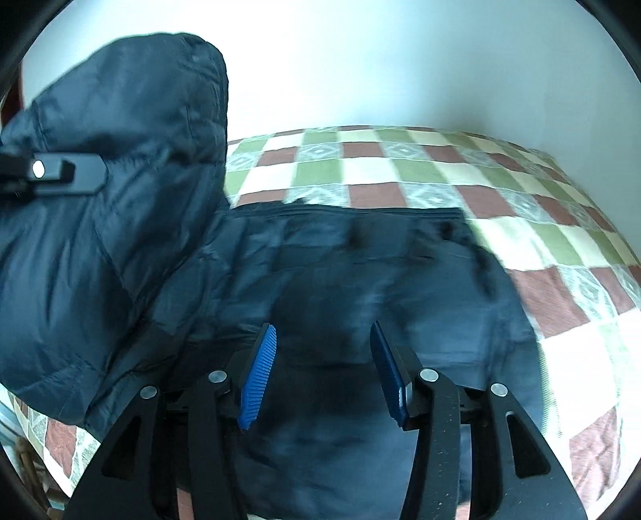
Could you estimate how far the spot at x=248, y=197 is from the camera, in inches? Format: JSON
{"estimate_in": 15.3}
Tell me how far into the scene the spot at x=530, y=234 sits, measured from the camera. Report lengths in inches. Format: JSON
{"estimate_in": 10.7}
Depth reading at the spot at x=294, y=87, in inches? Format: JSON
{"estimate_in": 23.1}
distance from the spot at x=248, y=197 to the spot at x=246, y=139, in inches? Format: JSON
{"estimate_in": 15.0}
